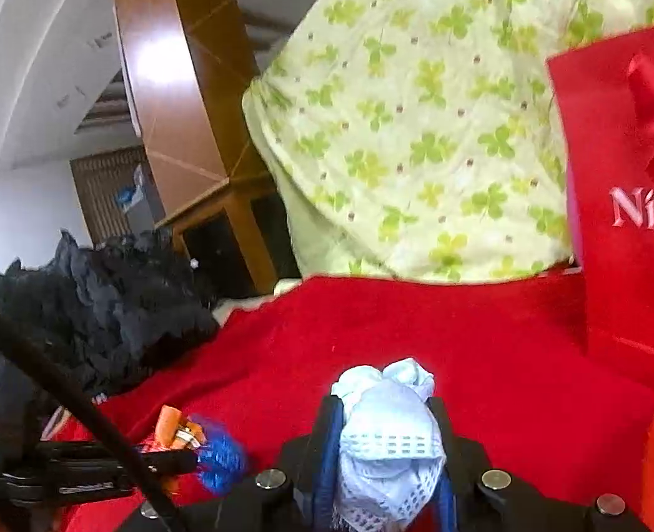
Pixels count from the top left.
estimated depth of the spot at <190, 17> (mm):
1122
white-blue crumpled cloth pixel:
<386, 463>
